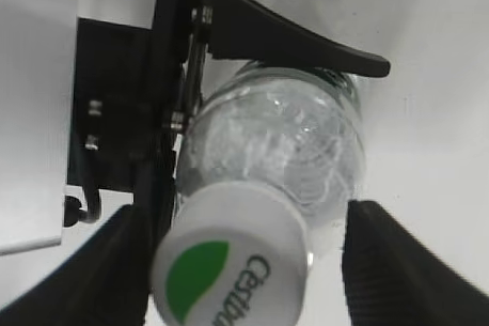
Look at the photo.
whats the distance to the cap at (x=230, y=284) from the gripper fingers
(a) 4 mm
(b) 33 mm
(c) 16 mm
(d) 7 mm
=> (b)
